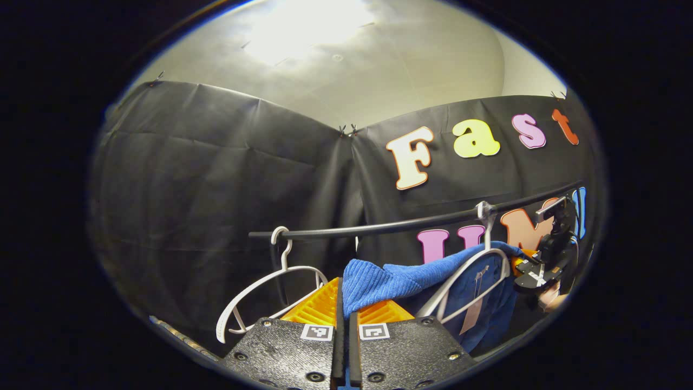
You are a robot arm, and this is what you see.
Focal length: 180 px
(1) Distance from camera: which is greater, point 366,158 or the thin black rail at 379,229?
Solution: Point 366,158 is further.
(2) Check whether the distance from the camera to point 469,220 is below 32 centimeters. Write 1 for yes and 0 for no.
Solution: 1
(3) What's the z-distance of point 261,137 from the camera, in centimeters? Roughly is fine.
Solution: Depth: 58 centimeters.
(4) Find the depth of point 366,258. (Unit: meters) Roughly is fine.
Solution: Its depth is about 0.89 meters.
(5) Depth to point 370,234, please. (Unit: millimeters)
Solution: Depth: 244 millimeters.
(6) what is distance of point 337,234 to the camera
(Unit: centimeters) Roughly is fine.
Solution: The camera is 25 centimeters from point 337,234.
